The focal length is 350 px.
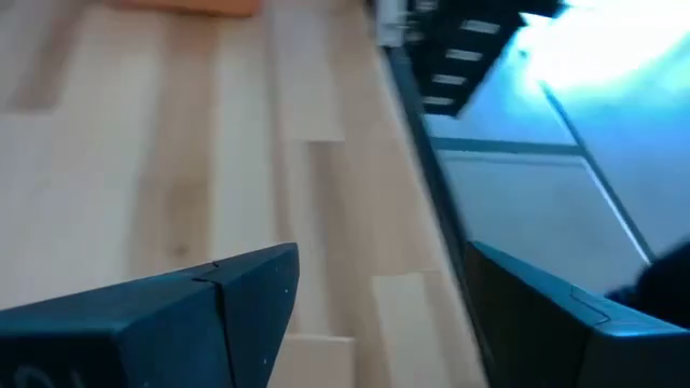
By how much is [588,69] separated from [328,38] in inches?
85.55

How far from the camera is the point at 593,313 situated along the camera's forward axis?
0.205ft

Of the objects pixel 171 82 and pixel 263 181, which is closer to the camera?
pixel 263 181

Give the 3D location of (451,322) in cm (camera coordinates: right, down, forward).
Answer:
(5.9, 7.2, 19.9)

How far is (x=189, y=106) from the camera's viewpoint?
0.772 ft

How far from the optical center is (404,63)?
1.058 ft

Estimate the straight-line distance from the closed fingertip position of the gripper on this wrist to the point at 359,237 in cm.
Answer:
10.5

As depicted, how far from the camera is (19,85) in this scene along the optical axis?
0.694 ft

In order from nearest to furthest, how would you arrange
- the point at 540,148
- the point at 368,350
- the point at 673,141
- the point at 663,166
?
the point at 368,350 → the point at 540,148 → the point at 663,166 → the point at 673,141

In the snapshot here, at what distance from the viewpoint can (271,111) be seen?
0.25 metres

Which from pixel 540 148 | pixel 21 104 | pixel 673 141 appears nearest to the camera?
pixel 21 104

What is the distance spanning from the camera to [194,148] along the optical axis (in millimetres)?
219

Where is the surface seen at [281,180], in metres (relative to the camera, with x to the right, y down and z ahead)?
(-0.042, -0.011, 0.222)

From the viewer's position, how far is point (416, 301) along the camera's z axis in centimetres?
20.1

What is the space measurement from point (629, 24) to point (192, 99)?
3122 millimetres

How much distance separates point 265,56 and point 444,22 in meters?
0.26

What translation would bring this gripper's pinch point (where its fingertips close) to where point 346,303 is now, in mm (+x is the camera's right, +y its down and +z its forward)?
(-11, 39, 81)

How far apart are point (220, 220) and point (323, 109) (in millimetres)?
118

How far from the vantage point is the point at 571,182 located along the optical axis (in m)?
1.41

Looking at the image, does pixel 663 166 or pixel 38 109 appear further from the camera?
pixel 663 166

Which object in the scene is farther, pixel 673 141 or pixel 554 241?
pixel 673 141

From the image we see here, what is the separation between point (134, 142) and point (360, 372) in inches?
7.30

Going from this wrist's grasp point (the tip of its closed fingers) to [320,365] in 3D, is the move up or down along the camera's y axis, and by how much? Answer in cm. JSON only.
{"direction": "down", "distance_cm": 5.3}

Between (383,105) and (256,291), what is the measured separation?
23.5cm

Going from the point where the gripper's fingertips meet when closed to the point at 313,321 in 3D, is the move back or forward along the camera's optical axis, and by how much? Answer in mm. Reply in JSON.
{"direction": "forward", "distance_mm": 71}

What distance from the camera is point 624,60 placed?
6.798ft

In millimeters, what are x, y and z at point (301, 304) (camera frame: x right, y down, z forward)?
(-25, 56, 184)
